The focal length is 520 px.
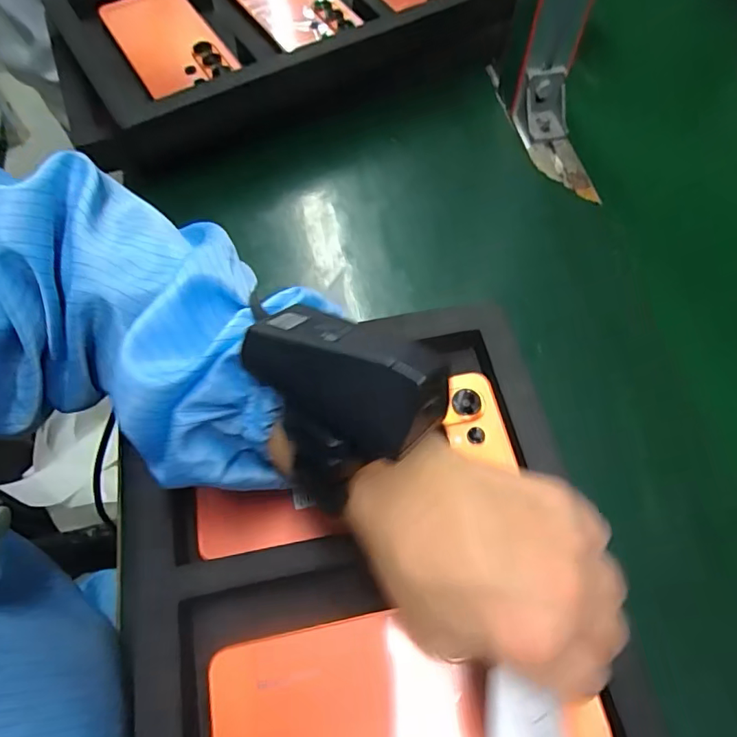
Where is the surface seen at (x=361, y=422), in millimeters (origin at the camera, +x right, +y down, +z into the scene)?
(-2, 18, 164)

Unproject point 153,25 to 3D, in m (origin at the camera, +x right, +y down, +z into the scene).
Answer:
(-0.186, -0.296, 0.483)

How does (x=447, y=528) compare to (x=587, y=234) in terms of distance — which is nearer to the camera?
(x=447, y=528)

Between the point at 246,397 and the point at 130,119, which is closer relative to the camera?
the point at 246,397

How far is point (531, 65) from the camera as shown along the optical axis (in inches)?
18.03

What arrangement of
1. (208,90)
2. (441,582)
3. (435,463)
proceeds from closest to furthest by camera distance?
(441,582)
(435,463)
(208,90)

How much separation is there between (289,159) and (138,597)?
373 mm

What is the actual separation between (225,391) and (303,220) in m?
0.259

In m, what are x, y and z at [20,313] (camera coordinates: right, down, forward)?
(-0.140, -0.021, 0.216)

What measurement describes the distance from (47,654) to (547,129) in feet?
1.693

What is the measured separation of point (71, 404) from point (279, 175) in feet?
0.997

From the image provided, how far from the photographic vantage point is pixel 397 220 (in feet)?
1.440

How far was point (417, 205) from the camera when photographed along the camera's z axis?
44.0 cm

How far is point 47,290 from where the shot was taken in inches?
8.66

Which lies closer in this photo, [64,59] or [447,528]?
[447,528]

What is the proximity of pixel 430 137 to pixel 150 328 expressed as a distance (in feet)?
1.170

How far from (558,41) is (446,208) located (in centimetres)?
16.6

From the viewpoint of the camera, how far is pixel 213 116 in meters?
0.425

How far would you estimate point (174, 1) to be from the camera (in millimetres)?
496

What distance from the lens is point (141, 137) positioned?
0.429 metres

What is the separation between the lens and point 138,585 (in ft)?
0.788

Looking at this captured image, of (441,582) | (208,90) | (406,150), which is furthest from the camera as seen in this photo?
(406,150)

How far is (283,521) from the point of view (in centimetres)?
26.5
